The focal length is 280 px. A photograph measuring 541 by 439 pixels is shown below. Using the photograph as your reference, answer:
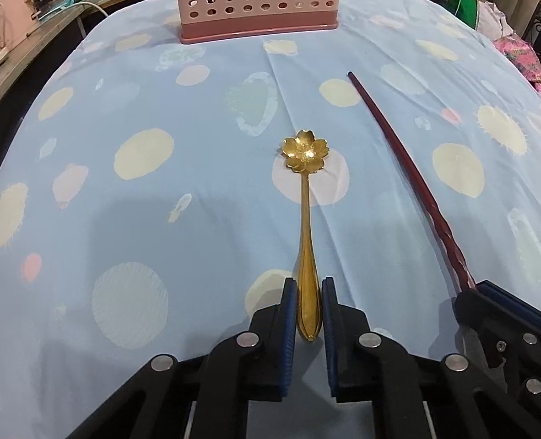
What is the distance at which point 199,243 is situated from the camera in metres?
0.145

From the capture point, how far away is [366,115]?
0.186 metres

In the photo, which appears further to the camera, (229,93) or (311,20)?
(311,20)

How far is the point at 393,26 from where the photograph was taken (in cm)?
27.6

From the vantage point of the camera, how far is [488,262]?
129 mm

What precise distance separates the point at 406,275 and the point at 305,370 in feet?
0.229

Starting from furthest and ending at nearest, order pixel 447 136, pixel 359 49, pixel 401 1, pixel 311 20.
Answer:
pixel 401 1
pixel 311 20
pixel 359 49
pixel 447 136

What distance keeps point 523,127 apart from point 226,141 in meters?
0.281

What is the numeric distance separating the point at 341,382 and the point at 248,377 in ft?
0.085

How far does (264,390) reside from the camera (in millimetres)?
69

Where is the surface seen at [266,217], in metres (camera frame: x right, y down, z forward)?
(-0.002, -0.001, 0.151)

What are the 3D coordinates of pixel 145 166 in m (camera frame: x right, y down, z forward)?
(-0.084, -0.034, 0.172)

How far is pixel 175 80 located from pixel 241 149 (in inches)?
4.37

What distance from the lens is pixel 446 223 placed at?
0.141 meters

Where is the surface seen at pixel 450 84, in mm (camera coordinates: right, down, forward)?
(171, -133, 209)

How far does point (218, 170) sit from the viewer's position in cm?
16.7

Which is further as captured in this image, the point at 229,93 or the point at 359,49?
the point at 359,49

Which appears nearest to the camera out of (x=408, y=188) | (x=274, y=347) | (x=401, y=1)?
(x=274, y=347)

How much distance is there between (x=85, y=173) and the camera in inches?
6.82

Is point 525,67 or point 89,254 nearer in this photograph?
point 89,254

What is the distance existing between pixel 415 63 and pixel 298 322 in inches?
10.43

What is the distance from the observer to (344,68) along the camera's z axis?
0.709ft

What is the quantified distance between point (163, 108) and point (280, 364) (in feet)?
0.655
